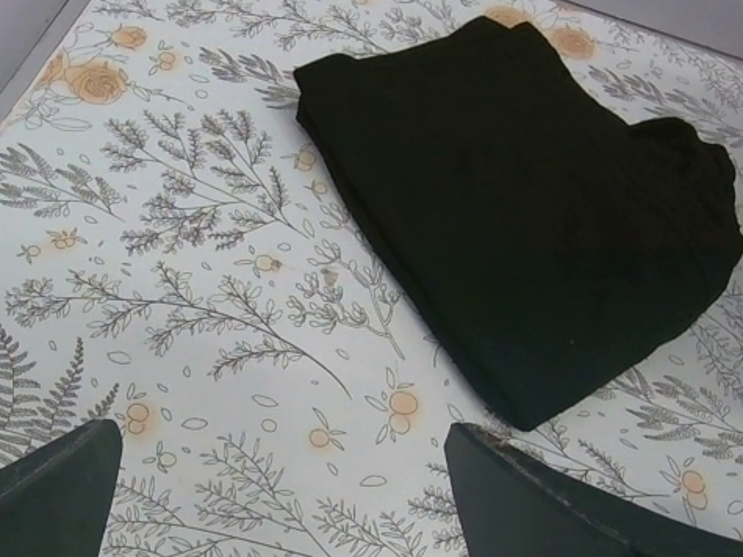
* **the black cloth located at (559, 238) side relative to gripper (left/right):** right
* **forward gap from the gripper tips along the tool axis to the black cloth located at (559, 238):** 6.1 inches
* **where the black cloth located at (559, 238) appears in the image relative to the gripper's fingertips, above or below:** above
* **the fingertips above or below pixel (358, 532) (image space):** above
